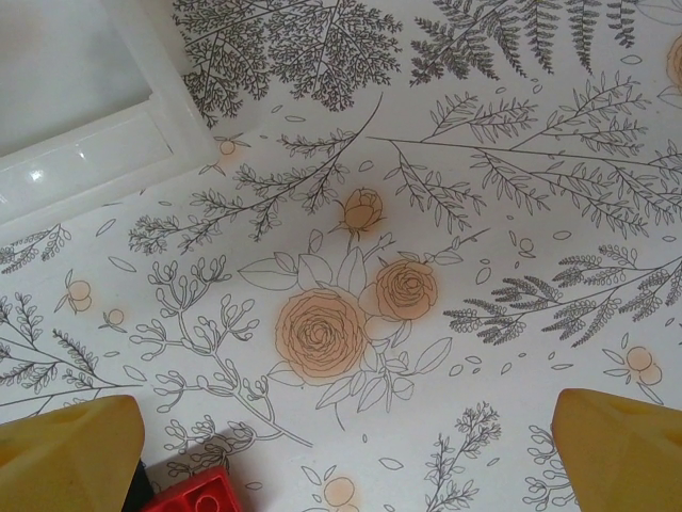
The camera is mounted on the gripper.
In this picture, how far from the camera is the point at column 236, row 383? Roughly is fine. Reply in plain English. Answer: Seen from the camera, the point at column 236, row 383 lies at a depth of 18 cm.
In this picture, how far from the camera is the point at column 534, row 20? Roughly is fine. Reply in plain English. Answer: Seen from the camera, the point at column 534, row 20 lies at a depth of 19 cm.
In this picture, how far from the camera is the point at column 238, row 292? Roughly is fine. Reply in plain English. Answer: Seen from the camera, the point at column 238, row 292 lies at a depth of 18 cm.
